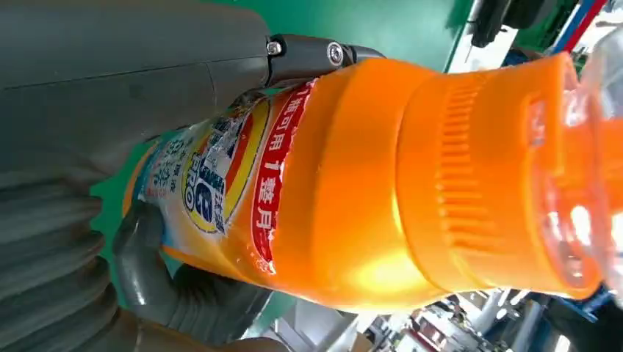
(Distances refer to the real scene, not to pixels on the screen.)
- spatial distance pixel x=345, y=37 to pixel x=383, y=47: 3.9 inches
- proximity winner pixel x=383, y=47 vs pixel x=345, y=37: Pixel x=345, y=37
